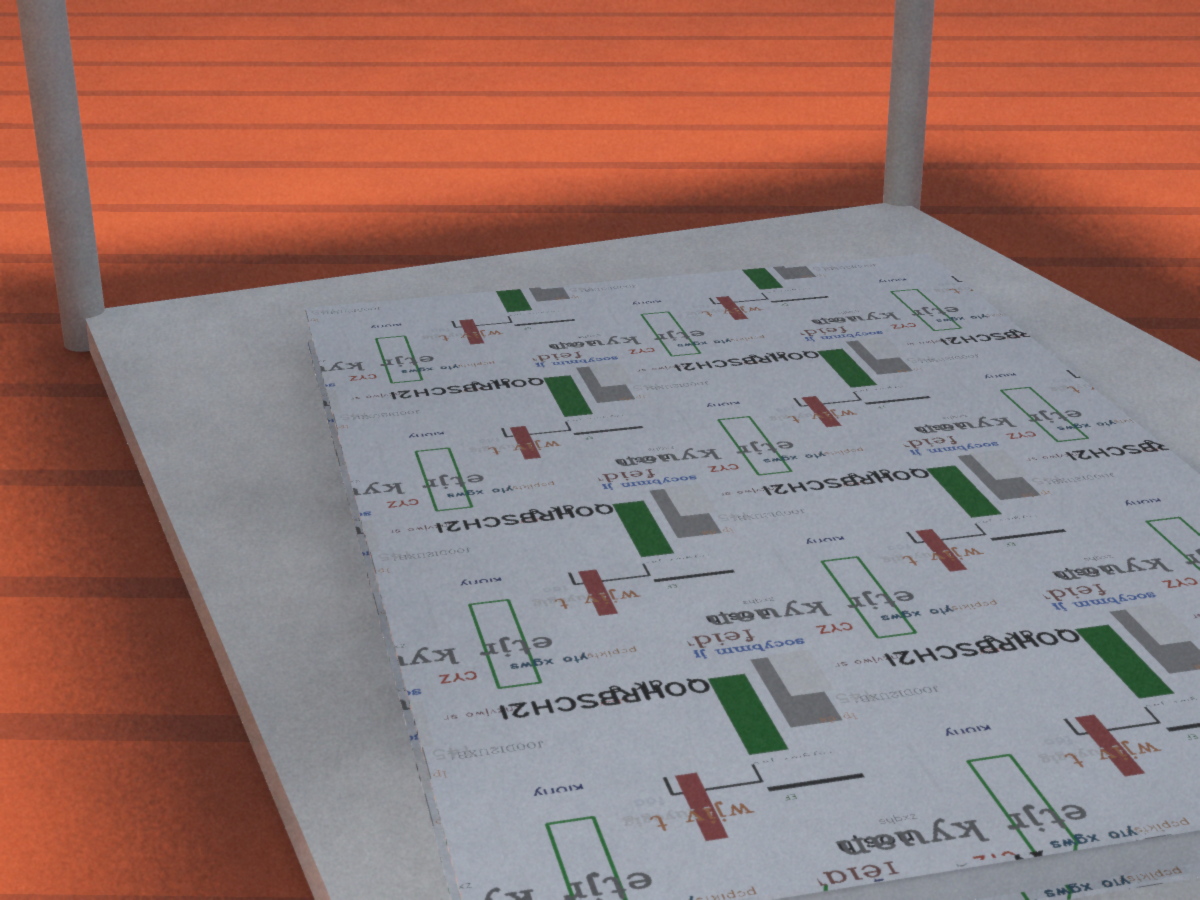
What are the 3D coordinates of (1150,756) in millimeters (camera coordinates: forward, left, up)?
(280, -84, -47)

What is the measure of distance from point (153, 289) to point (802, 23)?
0.414m

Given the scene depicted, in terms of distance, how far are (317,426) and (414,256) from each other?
14.6cm

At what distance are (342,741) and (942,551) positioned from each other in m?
0.116

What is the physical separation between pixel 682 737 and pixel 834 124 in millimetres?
439

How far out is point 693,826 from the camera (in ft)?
0.868

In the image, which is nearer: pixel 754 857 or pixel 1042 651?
pixel 754 857

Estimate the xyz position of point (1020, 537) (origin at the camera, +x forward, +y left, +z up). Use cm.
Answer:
(34.4, -7.9, -1.6)

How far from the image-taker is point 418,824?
0.281 meters

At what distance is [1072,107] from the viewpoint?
705mm

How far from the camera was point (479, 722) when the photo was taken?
28.9 centimetres

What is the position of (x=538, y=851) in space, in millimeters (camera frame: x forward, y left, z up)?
(259, 9, -57)

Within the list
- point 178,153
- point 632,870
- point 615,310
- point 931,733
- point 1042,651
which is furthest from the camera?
point 178,153

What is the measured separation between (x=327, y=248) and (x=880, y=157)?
205 mm

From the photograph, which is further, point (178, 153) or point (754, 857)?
point (178, 153)

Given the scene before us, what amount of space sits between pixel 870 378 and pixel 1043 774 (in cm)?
15.3

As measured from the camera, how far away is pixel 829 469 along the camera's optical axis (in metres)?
0.371

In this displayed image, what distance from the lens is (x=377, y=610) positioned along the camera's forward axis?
338 millimetres

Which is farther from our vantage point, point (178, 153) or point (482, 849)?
point (178, 153)

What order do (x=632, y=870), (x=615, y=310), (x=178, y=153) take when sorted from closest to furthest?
(x=632, y=870) → (x=615, y=310) → (x=178, y=153)

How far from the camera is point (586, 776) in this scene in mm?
276

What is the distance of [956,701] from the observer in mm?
294

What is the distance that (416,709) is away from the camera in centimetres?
29.2
